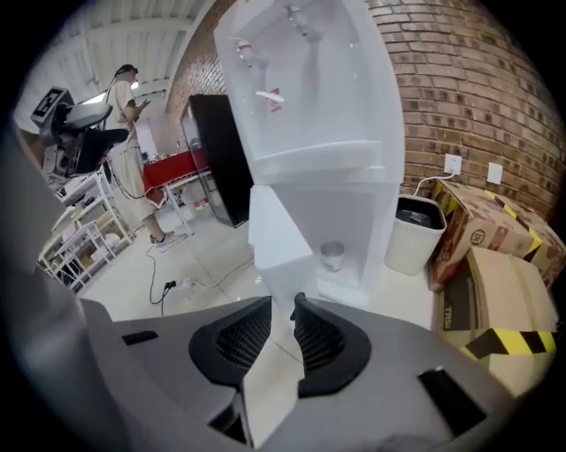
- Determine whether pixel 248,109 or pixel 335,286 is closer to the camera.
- pixel 248,109
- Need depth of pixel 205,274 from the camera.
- 662 millimetres
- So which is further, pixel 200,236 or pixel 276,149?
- pixel 200,236
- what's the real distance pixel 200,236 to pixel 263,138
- 1109 millimetres
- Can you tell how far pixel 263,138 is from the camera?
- 254 millimetres
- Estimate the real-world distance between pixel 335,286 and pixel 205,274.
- 662 millimetres
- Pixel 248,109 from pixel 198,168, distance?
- 1057 millimetres
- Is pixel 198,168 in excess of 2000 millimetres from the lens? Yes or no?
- no
